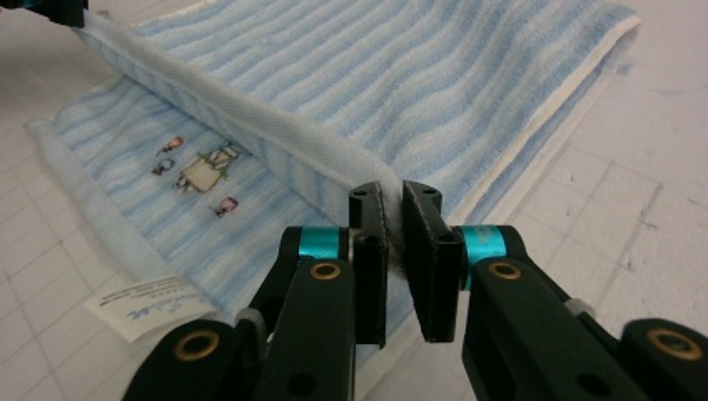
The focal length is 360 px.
How much is the distance from point (226, 55) to point (156, 244) in centimeters? Round it. Answer: Roughly 15 centimeters.
How far does the camera sit from point (306, 274) in centimeters? Round it. Answer: Somewhere near 7 centimeters.
How much distance separates the camera from point (156, 244) in centimeters? Round it. Answer: I'd estimate 16 centimeters.
How far does the camera sit from point (226, 55) in centimeters? Round it. Answer: Estimated at 25 centimeters.
Give me the direct distance from point (156, 218) to point (306, 274). (in centimeters) Round it. Answer: Somewhere around 14 centimeters.
Depth of point (87, 308) from the viewer in centimeters? Round it. Answer: Estimated at 15 centimeters.
So how far away from us is point (156, 218) in this picture in centimeters? Round it. Answer: It's about 17 centimeters away.
distance from camera to point (488, 370) in centimeters? Round it. Answer: About 6 centimeters.
